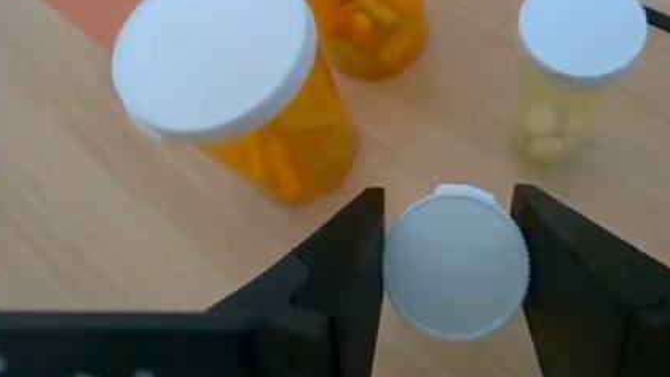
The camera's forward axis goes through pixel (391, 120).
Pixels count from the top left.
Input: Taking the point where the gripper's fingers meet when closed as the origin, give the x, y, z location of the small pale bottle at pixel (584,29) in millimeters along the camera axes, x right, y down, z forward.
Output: (28, -37, -2)
